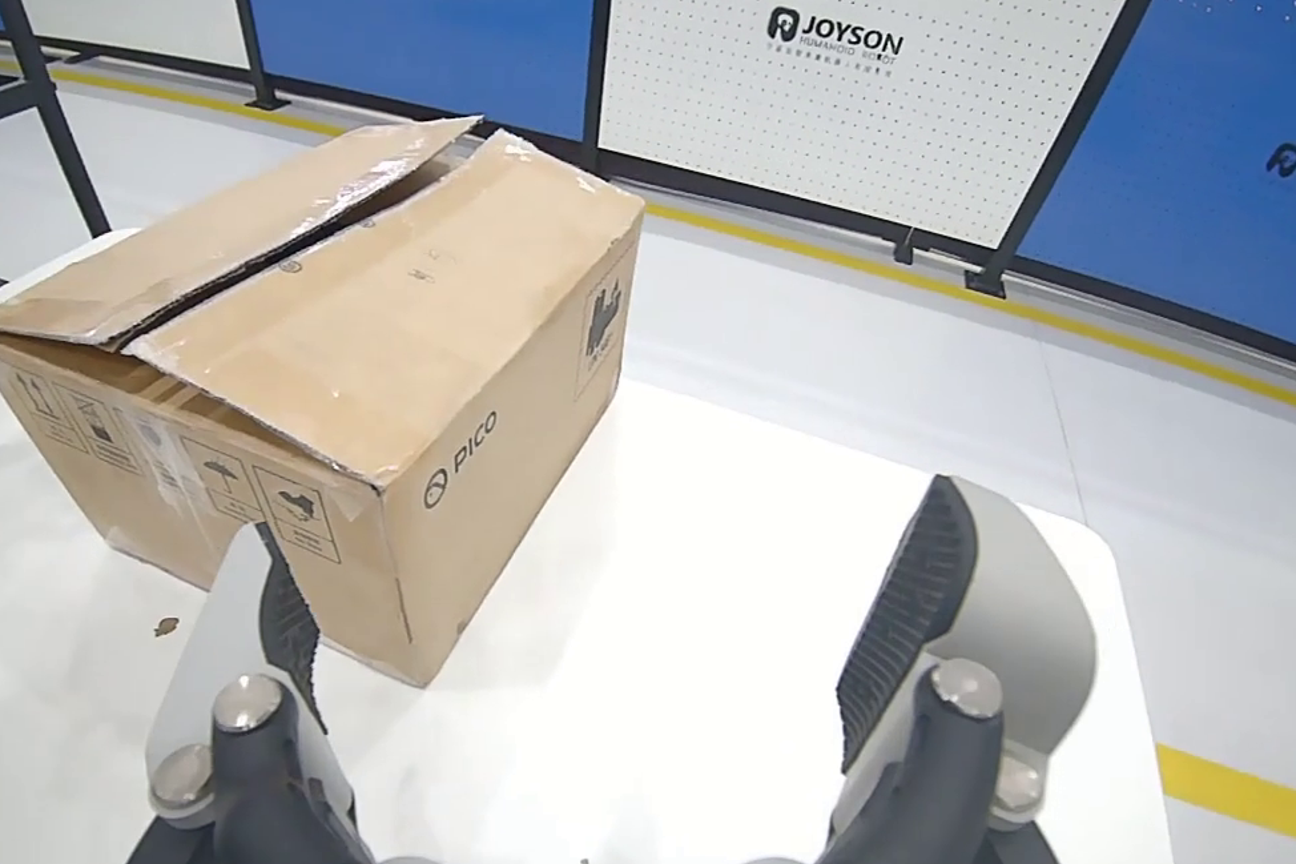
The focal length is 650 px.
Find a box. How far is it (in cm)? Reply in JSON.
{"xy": [371, 348], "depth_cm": 28.0}
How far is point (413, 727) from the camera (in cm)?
34.5
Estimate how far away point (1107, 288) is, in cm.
215.6
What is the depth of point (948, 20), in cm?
181.8
